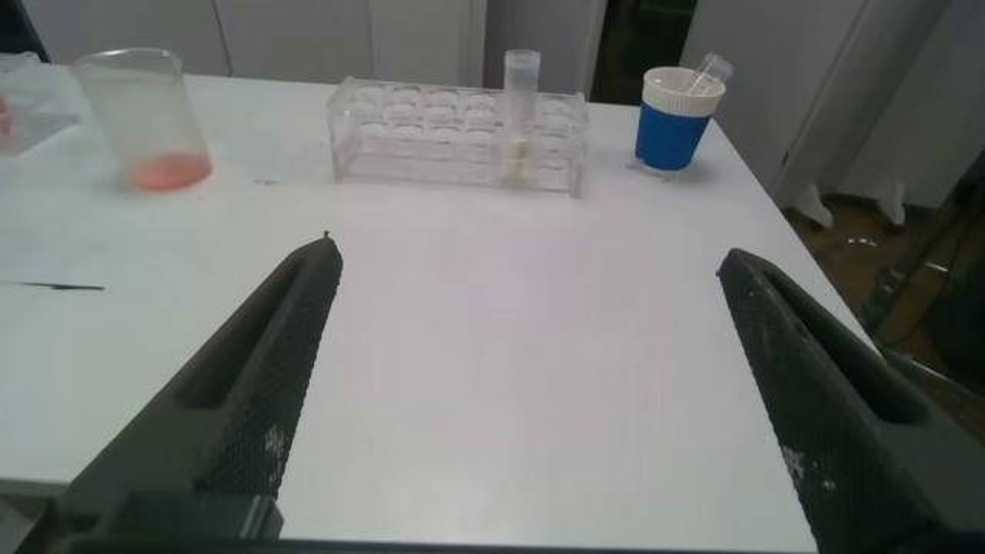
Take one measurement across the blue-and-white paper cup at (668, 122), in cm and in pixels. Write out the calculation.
Physical size ≈ 10.5 cm
Edge pixels: (650, 167), (690, 70)
Size in pixels = √((690 − 650)² + (167 − 70)²) = 105 px
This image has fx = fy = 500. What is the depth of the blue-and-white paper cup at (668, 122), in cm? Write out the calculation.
Distance from the camera = focal length × physical size ÷ size in pixels = 500 × 10.5 ÷ 105 = 50.0 cm
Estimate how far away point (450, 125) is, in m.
0.466
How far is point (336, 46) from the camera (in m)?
1.334
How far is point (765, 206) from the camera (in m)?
0.488
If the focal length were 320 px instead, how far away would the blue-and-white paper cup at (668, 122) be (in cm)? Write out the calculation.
Distance from the camera = focal length × physical size ÷ size in pixels = 320 × 10.5 ÷ 105 = 32.0 cm
